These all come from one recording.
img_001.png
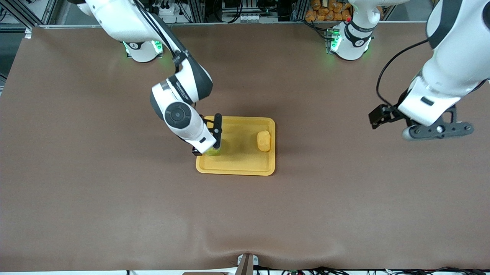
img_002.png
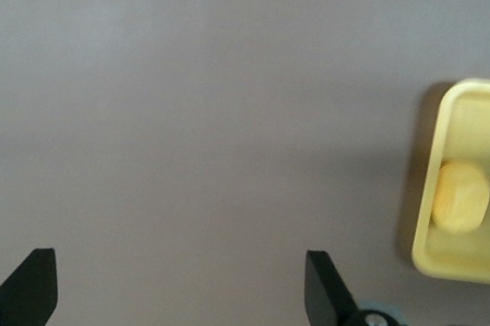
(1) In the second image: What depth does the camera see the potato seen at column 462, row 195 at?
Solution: The distance between the camera and the potato seen at column 462, row 195 comes out to 0.522 meters.
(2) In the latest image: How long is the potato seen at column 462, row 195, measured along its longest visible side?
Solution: Measured along its longest side, the potato seen at column 462, row 195 is about 0.093 meters.
